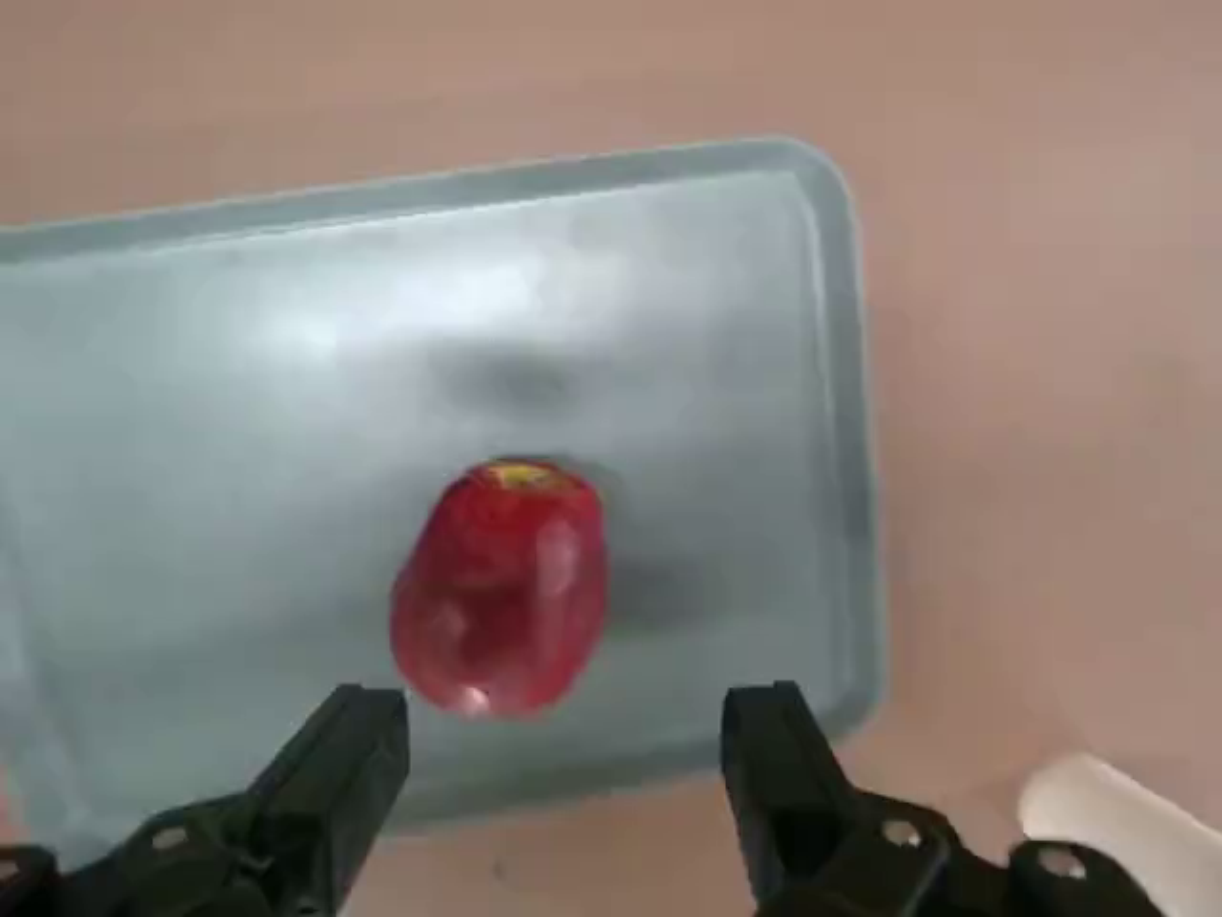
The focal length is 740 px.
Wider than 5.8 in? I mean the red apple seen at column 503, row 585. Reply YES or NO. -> NO
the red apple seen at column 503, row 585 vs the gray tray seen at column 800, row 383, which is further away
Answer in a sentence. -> Of the red apple seen at column 503, row 585 and the gray tray seen at column 800, row 383, the more distant from the viewpoint is the gray tray.
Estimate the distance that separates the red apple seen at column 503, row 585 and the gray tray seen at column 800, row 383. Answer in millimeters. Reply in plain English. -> Straight-line distance, the red apple seen at column 503, row 585 to the gray tray seen at column 800, row 383: 145 mm.
